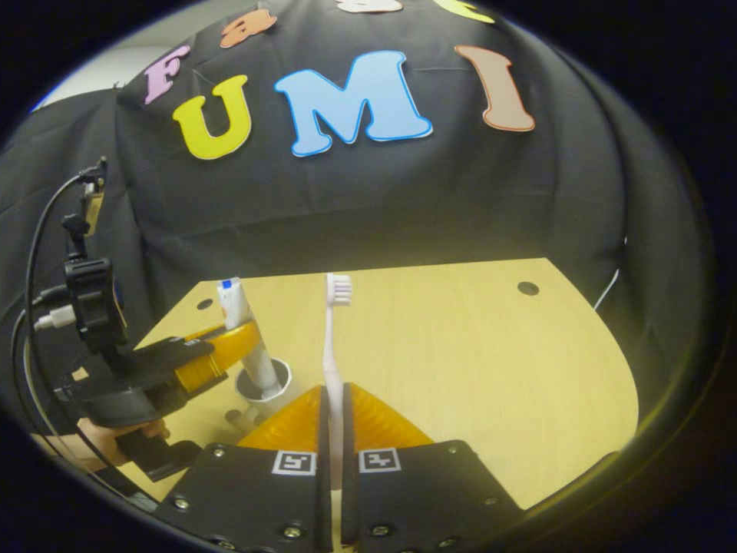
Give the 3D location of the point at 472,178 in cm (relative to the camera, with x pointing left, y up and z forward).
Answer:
(-25.8, 26.4, 51.5)

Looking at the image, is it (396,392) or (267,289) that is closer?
(396,392)

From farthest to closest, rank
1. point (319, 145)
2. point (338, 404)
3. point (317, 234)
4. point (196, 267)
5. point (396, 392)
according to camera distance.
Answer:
point (196, 267)
point (317, 234)
point (319, 145)
point (396, 392)
point (338, 404)

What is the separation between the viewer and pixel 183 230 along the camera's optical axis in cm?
72.6

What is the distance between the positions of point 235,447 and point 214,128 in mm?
904

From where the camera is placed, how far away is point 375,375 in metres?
0.351

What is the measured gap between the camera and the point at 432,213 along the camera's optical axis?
593 millimetres

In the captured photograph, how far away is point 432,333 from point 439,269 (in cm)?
25.1

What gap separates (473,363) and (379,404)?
0.967 feet

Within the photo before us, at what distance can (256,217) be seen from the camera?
2.264 feet

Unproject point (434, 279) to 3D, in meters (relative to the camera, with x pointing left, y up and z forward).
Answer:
(-0.161, -0.007, 0.587)

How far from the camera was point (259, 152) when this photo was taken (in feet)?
1.931

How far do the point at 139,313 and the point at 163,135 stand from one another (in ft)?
2.897

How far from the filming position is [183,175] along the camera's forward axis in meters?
0.629

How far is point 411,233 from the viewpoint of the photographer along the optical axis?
0.635 meters

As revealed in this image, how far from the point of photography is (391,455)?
2.48 inches

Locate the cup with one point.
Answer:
(275, 382)

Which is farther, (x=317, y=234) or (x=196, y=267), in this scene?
(x=196, y=267)
